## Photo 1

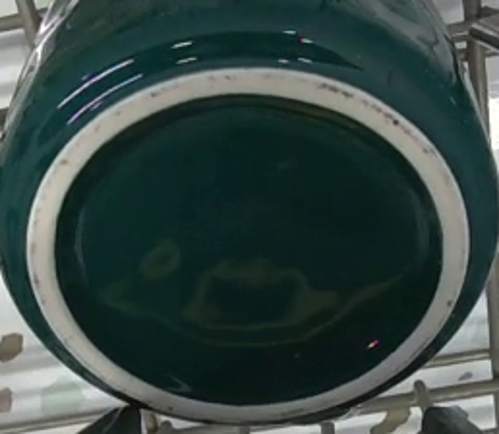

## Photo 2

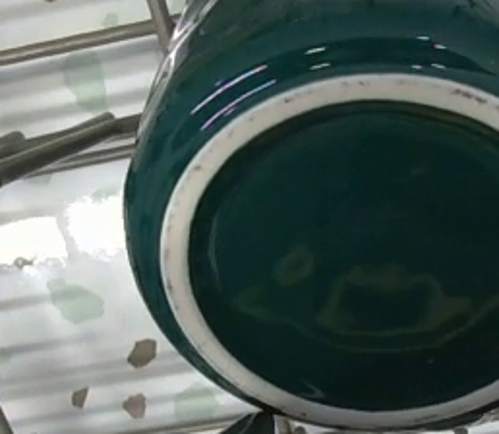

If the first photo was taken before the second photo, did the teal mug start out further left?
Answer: yes
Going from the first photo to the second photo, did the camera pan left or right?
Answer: left
